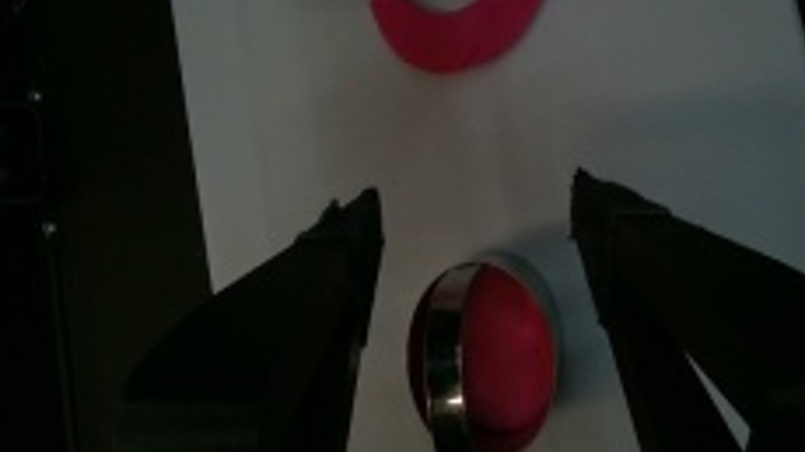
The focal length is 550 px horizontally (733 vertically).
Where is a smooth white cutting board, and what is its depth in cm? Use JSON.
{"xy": [666, 57], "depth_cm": 19.7}
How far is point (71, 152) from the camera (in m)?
0.293
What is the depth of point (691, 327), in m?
0.088
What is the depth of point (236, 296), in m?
0.092
